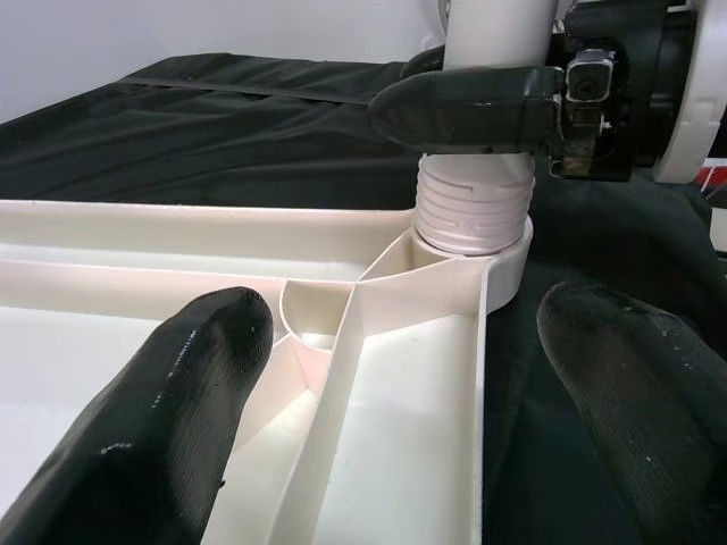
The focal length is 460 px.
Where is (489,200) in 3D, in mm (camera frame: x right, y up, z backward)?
(48, 27, -173)

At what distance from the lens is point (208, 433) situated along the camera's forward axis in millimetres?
68

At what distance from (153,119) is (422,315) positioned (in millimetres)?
366

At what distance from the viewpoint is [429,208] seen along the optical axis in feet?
0.61

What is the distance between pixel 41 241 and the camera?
265 millimetres

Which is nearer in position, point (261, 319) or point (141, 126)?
point (261, 319)

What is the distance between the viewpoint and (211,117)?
0.42 m

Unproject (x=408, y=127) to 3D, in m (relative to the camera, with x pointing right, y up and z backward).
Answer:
(0.014, 0.047, -0.148)

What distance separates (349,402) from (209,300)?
0.10 metres

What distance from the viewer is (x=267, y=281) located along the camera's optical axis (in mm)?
182

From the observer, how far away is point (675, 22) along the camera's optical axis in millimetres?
122

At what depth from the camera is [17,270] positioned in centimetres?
21.1

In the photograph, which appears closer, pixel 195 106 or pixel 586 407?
pixel 586 407

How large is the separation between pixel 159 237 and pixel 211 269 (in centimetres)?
3.9

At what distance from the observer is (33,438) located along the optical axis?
0.559 ft

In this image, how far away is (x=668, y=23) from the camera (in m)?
0.12

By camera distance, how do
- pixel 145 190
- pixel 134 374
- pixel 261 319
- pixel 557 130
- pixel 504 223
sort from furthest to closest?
pixel 145 190 → pixel 504 223 → pixel 557 130 → pixel 261 319 → pixel 134 374

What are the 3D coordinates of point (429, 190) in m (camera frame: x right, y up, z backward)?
(0.027, 0.032, -0.183)

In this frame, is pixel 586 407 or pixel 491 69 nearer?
pixel 586 407

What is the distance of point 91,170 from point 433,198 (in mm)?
318

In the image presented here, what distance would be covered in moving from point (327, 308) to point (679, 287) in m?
0.17

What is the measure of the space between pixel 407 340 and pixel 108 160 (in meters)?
0.33

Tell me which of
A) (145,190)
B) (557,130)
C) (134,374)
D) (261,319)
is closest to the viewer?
(134,374)
